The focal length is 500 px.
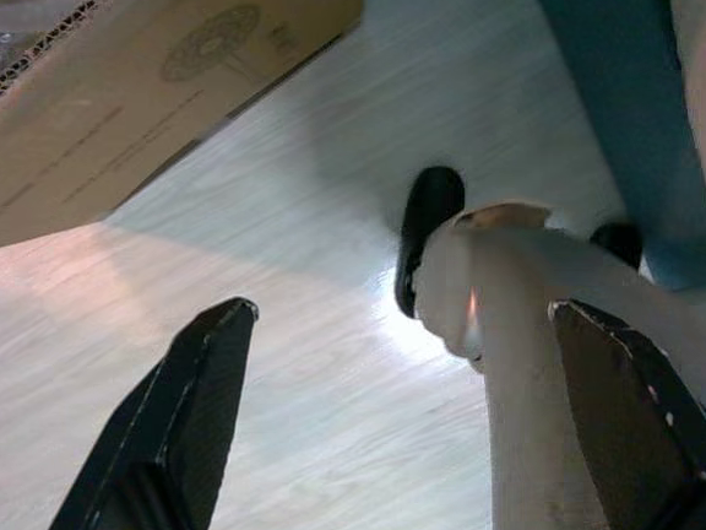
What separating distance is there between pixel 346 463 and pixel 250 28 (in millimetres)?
563

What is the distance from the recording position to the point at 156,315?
25.98 inches

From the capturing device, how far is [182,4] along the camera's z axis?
262mm

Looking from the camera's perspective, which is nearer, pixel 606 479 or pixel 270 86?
pixel 606 479

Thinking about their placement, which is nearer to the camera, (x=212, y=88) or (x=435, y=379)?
(x=212, y=88)

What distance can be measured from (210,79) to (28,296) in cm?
44.8

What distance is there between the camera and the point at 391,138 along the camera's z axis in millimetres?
594

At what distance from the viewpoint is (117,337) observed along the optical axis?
67.1 centimetres

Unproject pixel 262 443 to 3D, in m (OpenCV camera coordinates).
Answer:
(-0.124, 0.247, 0.696)

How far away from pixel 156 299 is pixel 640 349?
64.7 centimetres

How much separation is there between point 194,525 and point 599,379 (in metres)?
0.075

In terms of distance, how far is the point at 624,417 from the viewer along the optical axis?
3.24 inches

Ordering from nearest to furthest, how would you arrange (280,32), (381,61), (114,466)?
1. (114,466)
2. (280,32)
3. (381,61)

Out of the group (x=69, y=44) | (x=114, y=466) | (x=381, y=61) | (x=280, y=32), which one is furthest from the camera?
(x=381, y=61)

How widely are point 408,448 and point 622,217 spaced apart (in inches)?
16.09

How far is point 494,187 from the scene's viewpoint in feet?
1.963

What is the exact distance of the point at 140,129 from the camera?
402mm

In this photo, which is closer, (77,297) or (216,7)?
(216,7)

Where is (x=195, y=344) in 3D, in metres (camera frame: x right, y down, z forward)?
(-0.027, 0.013, 0.086)

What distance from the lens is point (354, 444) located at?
2.262 feet

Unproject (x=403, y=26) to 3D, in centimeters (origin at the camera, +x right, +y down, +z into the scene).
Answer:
(5.8, -27.1, 56.5)

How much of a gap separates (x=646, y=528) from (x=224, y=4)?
31.4cm

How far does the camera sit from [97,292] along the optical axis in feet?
2.152
